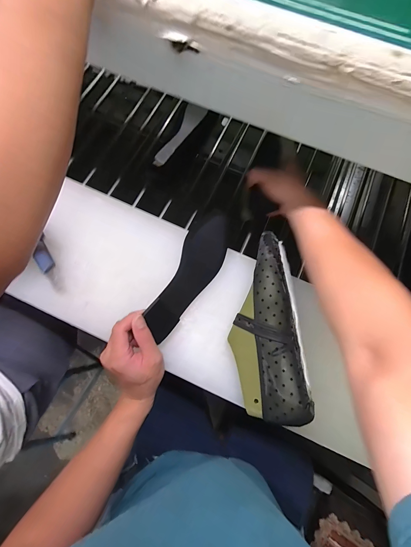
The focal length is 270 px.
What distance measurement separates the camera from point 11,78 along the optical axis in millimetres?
196

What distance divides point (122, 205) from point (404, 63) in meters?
0.48

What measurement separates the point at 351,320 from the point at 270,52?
10.39 inches

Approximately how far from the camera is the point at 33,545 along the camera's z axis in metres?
0.34

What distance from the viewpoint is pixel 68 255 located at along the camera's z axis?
473 millimetres

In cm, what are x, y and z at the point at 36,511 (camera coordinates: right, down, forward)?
(-22.6, 31.9, 35.9)

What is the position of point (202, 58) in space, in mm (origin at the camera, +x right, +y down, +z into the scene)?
(-3, -203, 252)

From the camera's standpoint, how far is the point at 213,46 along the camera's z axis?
238mm

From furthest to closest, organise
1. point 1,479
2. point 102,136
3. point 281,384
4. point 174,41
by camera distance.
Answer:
point 1,479
point 102,136
point 281,384
point 174,41

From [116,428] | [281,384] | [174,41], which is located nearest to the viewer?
[174,41]

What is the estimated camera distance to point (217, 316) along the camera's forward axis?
1.534 ft

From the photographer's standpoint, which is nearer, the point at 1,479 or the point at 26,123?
the point at 26,123

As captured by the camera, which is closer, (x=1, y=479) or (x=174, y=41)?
(x=174, y=41)

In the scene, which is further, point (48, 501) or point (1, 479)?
point (1, 479)

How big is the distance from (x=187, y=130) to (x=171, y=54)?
0.32m

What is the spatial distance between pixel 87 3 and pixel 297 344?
1.411 feet

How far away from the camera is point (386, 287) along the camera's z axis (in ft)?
0.90

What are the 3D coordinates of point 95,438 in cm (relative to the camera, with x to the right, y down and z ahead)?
(-16.6, 24.9, 40.4)

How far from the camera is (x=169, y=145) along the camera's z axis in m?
0.56

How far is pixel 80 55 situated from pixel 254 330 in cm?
36.5

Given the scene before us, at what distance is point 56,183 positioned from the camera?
0.24 meters

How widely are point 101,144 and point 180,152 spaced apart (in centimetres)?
19.5

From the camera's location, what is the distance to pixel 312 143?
12.70 inches
